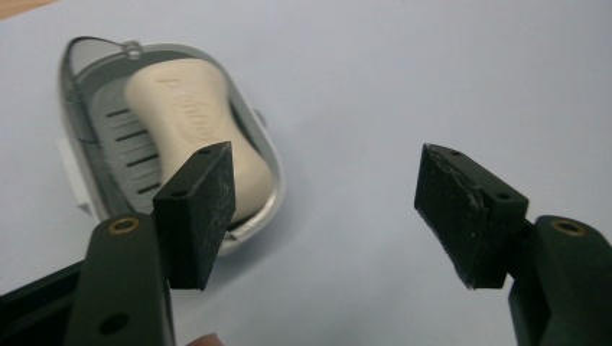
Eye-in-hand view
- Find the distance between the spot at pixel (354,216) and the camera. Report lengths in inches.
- 7.7 inches
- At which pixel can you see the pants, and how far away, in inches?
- No pants in view, so I can't say.
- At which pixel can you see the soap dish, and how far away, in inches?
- (88,130), 6.6 inches
